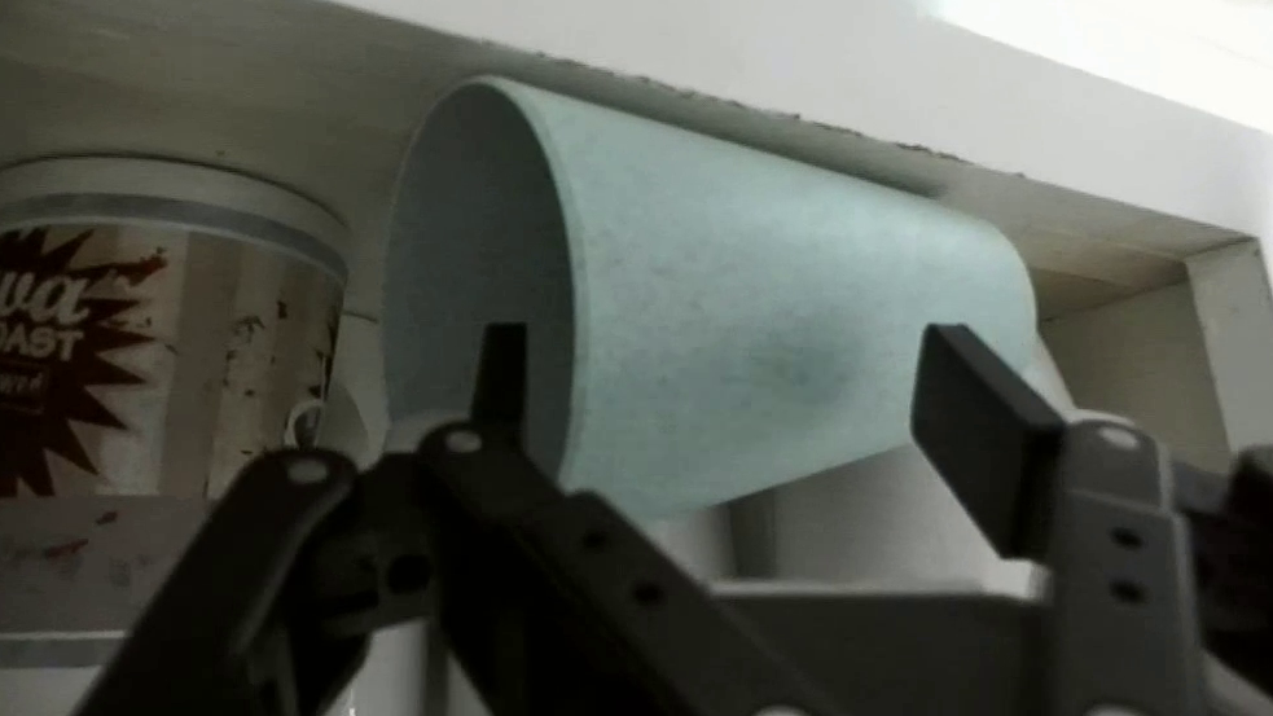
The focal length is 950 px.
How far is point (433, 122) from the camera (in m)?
0.182
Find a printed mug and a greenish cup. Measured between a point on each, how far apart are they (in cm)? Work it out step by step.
Printed mug: pixel (144, 332), depth ≈ 19.5 cm
Greenish cup: pixel (751, 301), depth ≈ 16.0 cm
Difference across the image ≈ 11.7 cm
Depth difference = 19.5 - 16.0 = 3.5 cm
Straight-line distance = √(difference across the image² + depth difference²) = √(11.7² + 3.5²) = 12.2 cm
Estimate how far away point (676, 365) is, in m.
0.151
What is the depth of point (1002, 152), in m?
0.220
